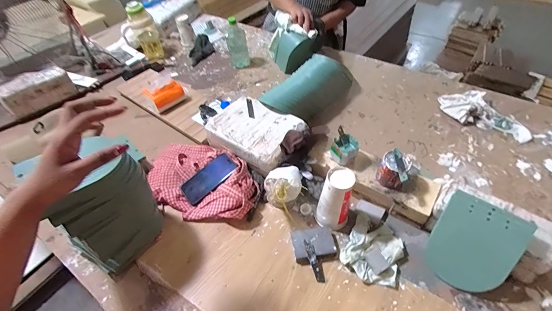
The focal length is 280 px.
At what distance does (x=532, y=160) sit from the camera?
2.737 ft

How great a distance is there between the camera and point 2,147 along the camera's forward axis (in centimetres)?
92.9

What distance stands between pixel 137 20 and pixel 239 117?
0.802 meters

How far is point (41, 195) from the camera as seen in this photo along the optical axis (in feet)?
1.143

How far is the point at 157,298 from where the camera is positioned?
602 mm

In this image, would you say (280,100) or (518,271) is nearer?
(518,271)

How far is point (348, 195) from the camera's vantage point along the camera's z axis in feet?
2.059

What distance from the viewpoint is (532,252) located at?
0.564 metres

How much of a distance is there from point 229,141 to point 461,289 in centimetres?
67.0

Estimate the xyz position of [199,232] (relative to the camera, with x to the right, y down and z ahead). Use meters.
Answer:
(-0.197, 0.198, 0.714)

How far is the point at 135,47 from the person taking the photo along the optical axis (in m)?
1.471

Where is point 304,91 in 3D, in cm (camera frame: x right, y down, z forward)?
(9.7, -21.7, 93.5)

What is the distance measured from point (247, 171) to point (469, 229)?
1.798 feet

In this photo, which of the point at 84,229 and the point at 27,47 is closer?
the point at 84,229

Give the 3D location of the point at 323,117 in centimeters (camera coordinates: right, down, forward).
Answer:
(17.3, -13.8, 100.4)

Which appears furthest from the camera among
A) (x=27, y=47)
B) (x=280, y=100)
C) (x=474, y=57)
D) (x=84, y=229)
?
(x=474, y=57)

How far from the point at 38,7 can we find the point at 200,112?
807mm

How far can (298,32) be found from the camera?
1.069m

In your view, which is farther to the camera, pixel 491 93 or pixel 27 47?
pixel 27 47

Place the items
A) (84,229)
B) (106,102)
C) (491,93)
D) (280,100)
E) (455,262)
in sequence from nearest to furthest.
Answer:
(106,102)
(84,229)
(455,262)
(280,100)
(491,93)

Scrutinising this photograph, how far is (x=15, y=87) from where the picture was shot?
40.31 inches

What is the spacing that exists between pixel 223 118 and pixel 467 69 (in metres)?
1.949

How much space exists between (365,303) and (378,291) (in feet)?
0.139
